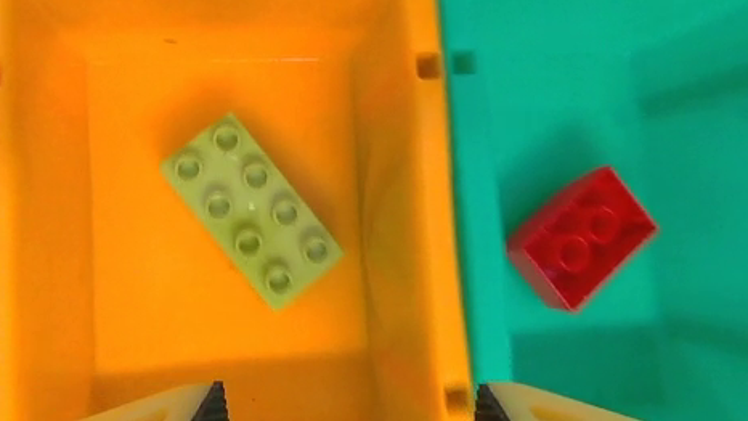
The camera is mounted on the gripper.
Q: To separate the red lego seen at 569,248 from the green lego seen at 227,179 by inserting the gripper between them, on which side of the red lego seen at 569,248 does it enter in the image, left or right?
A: left
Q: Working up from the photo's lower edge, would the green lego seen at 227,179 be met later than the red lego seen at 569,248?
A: yes
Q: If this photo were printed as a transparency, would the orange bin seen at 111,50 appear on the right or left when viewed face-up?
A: left
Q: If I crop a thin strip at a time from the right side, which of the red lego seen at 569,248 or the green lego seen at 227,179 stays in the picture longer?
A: the green lego
